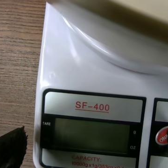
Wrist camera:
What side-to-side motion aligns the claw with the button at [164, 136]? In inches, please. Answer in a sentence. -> The lateral offset of the button at [164, 136] from the gripper fingertips is 1.7 in to the right.
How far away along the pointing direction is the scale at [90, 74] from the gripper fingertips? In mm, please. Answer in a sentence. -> To be level with the scale at [90, 74], the gripper must still advance 22 mm.
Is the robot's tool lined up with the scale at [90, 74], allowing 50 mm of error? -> yes
